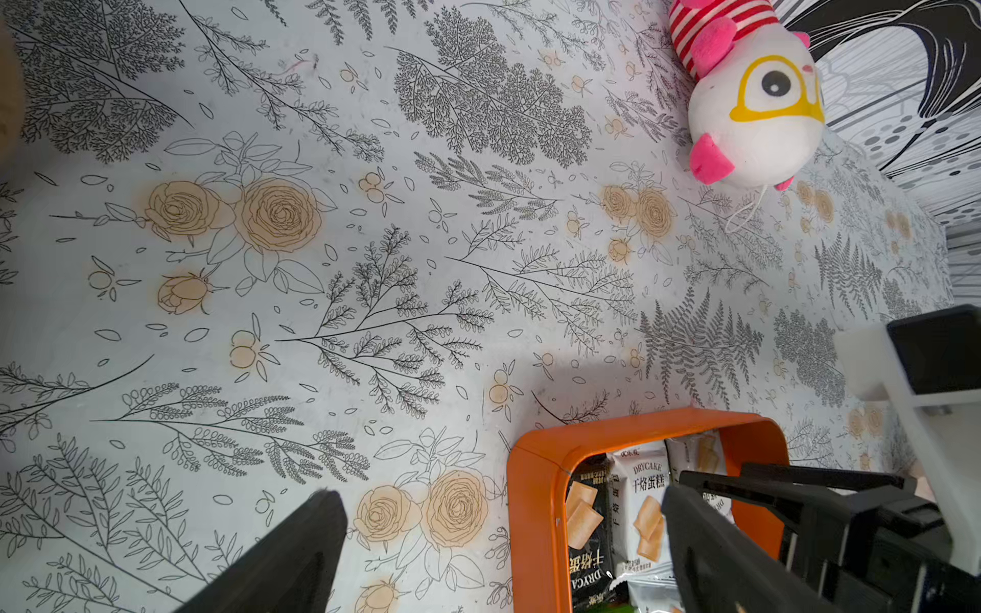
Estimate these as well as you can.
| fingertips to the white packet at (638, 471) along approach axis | 85 millimetres |
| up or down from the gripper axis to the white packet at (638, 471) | down |
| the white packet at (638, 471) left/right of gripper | right |
